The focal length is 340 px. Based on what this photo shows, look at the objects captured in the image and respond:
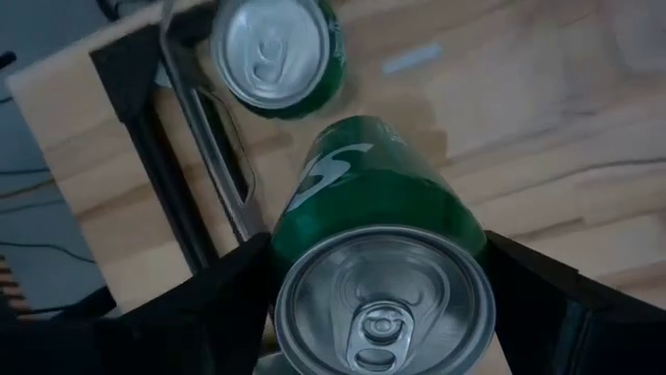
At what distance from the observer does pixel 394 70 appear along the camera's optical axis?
0.260m

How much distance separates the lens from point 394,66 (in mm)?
259

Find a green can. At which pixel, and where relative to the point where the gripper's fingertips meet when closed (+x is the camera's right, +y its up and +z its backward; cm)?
(380, 213), offset (0.0, 1.4, 3.5)

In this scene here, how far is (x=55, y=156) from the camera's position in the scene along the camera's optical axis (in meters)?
0.314

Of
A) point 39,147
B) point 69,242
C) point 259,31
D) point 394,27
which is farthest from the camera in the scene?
point 69,242

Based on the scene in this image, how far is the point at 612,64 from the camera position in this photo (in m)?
0.241

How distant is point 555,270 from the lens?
76 millimetres

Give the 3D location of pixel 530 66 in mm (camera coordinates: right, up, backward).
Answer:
(145, 93, -248)

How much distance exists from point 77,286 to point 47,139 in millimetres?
1366

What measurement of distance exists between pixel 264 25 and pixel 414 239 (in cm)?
12.7

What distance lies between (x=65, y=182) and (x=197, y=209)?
13.9cm

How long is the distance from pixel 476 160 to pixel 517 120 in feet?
0.140

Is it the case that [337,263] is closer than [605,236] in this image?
Yes

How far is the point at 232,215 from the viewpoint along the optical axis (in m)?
0.283

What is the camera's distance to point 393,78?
26.1 centimetres

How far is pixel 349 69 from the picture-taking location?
0.862ft

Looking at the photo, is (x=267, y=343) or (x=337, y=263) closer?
(x=337, y=263)

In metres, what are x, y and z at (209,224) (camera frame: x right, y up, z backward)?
(-0.114, -0.030, -0.305)
